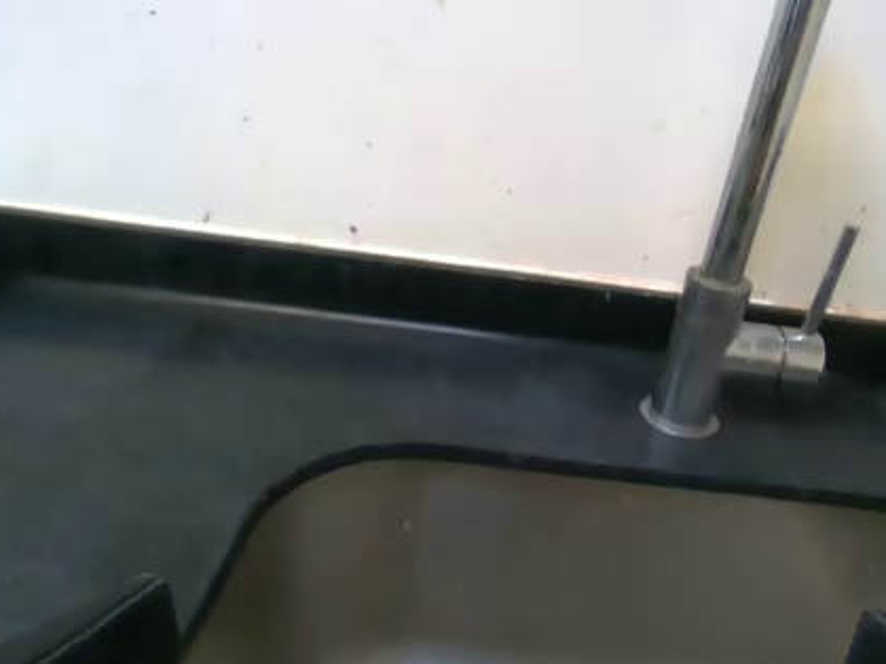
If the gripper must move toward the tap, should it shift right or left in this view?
Right.
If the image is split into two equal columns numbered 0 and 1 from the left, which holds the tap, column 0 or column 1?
Column 1.
